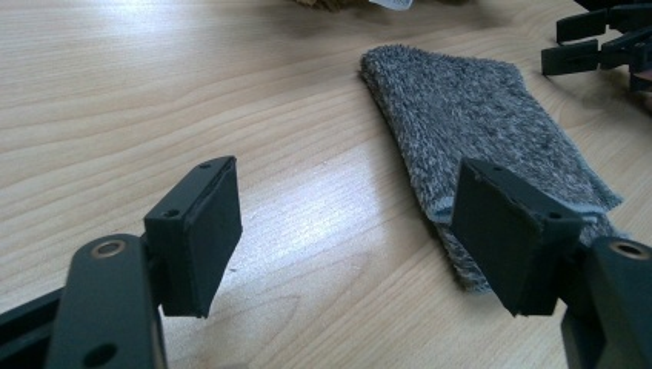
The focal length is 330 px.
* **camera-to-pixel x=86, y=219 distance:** 5.2 inches
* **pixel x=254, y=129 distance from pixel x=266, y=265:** 3.0 inches
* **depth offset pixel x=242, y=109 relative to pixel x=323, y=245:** 1.3 inches
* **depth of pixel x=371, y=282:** 5.8 inches
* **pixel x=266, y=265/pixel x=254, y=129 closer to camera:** pixel x=266, y=265
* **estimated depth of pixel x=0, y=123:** 5.7 inches
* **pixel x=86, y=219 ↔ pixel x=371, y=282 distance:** 4.7 inches
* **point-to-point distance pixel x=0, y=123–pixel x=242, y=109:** 4.1 inches
